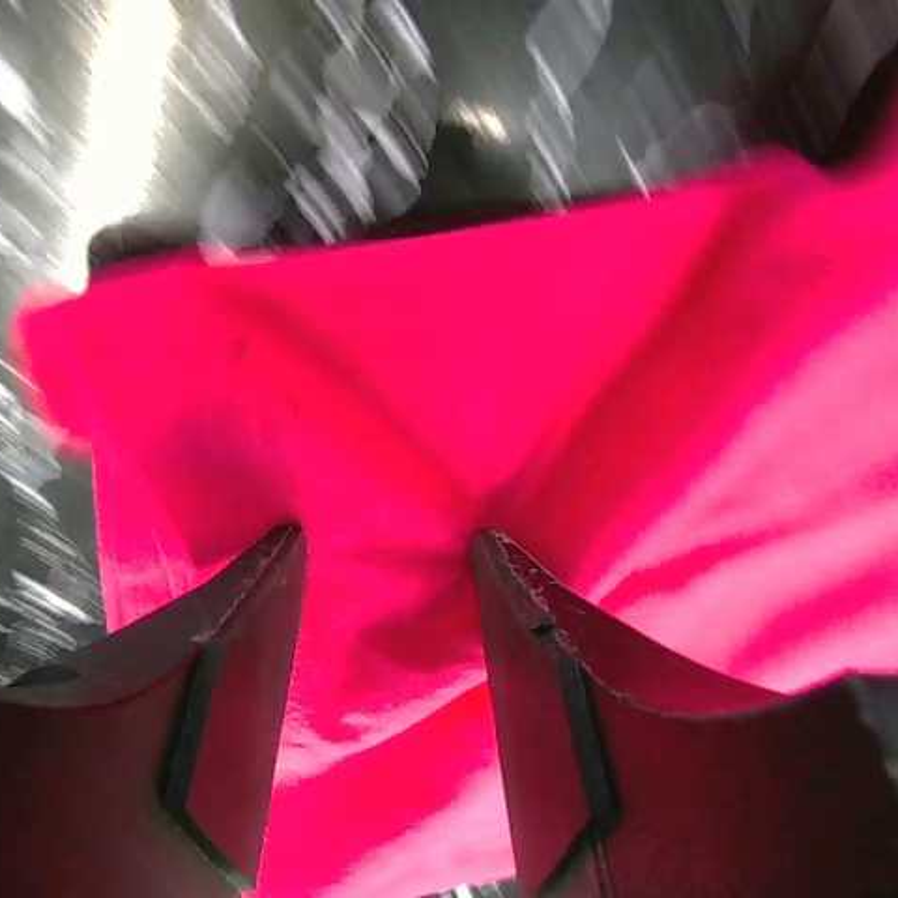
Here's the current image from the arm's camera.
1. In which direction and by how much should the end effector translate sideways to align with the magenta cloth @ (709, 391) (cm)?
5.8cm right to line up with the magenta cloth @ (709, 391).
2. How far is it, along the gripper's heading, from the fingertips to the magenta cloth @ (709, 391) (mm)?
Estimated 11mm.
